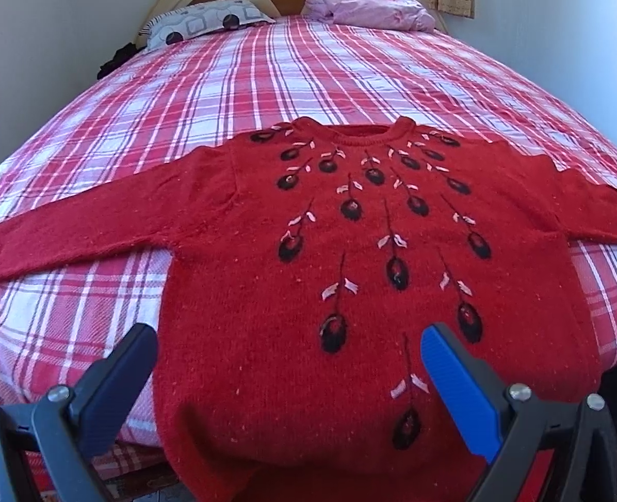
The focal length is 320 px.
* **pixel of the red sweater:** (349, 276)
* **camera range to pixel (111, 184):** 29.9cm
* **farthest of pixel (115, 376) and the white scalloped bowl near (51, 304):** not visible
